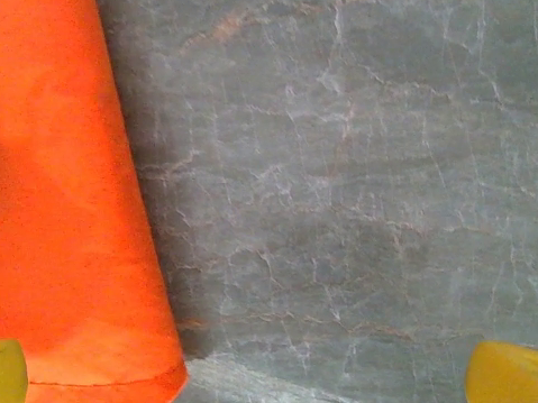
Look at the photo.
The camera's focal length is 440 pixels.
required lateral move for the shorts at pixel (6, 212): Left.
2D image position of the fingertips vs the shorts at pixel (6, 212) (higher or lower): Lower.
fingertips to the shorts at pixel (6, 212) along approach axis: 126 mm.
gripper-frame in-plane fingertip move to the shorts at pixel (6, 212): Left 121 mm and down 31 mm.
